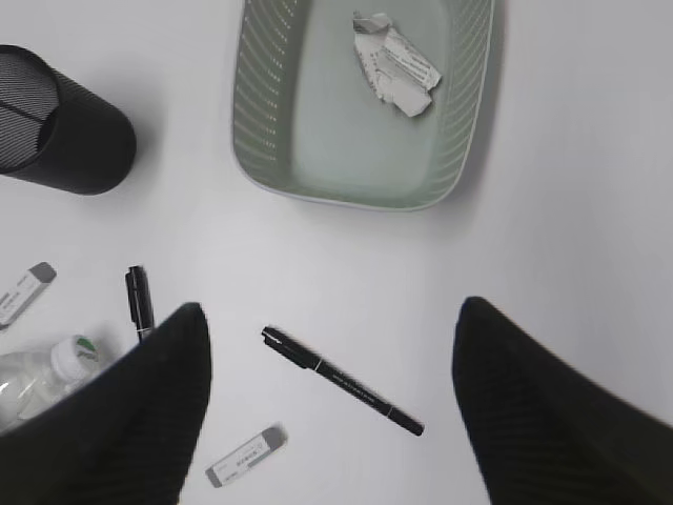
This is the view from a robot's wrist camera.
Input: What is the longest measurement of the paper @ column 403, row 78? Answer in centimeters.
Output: That's around 8.8 cm.
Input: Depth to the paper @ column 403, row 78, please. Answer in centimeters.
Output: 39.1 cm or so.
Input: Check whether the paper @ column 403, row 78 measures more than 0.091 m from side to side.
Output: No.
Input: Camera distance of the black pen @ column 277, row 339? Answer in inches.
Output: Around 15.3 in.
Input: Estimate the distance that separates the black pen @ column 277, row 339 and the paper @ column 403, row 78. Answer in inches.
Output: About 8.6 in, straight-line.
